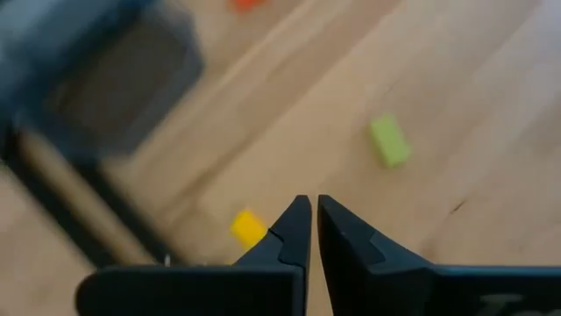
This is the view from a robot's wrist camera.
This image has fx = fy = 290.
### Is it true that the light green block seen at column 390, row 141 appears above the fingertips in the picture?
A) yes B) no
A)

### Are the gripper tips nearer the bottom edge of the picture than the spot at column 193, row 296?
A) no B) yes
A)

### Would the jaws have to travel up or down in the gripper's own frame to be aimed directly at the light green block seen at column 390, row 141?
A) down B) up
A)

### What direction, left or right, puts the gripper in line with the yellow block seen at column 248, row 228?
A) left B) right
A)

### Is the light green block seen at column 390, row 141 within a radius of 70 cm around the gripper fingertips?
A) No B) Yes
B)

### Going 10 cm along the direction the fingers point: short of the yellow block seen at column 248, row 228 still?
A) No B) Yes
B)

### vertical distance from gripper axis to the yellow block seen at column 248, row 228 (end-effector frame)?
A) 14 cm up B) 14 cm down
B)

